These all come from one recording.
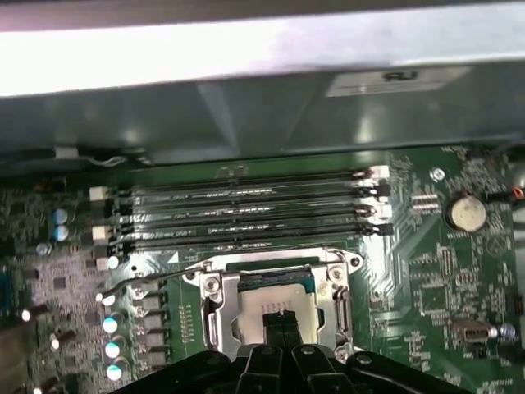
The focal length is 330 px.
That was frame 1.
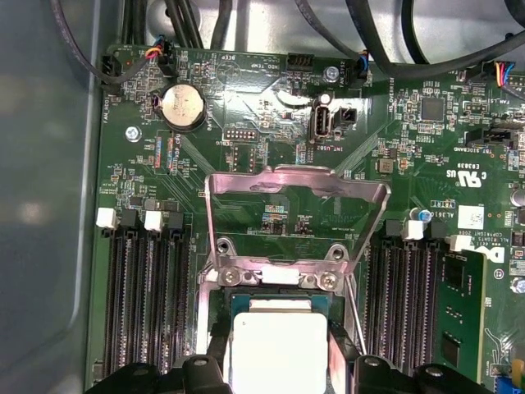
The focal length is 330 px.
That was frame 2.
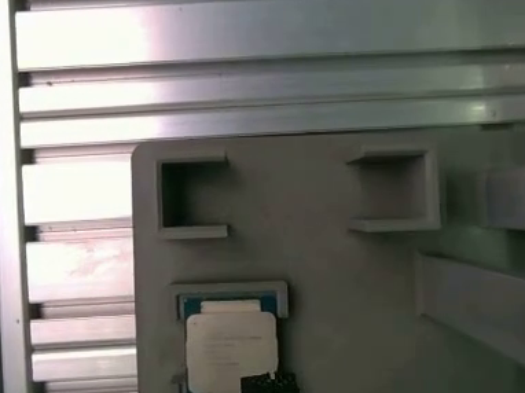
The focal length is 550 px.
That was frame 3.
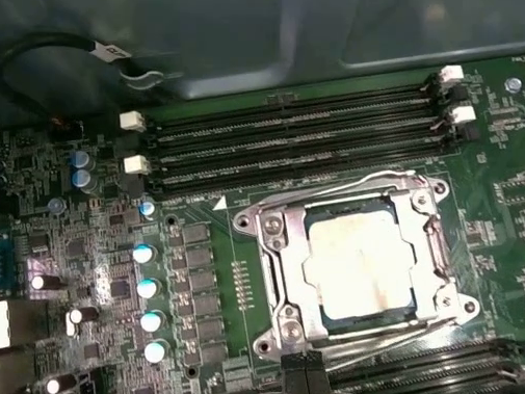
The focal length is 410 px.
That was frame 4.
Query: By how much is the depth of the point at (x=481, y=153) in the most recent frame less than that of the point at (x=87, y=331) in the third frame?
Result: 78 mm
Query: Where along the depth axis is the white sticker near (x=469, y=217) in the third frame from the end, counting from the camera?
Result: 161 mm
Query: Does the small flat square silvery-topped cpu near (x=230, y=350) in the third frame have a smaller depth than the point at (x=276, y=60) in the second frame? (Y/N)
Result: N
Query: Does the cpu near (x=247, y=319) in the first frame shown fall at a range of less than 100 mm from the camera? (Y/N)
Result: N
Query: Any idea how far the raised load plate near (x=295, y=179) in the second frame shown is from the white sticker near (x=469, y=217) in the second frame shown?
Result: 89 mm
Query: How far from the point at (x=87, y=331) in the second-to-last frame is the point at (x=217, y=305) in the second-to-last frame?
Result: 72 mm
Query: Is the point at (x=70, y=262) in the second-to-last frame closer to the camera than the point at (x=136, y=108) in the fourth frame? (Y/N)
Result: N
